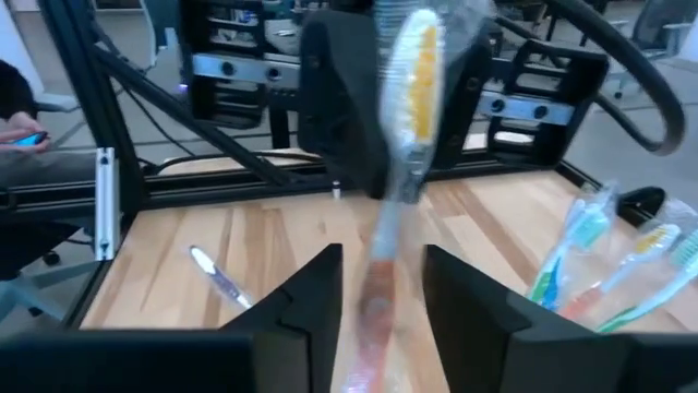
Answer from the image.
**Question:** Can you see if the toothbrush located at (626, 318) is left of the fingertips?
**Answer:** No

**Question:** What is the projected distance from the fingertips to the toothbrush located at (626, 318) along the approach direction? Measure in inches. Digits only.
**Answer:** 4.1

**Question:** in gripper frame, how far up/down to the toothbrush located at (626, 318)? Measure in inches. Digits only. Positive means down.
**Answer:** 4.3

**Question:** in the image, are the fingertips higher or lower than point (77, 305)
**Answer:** Higher

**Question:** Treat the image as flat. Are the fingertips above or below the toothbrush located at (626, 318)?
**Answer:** Above

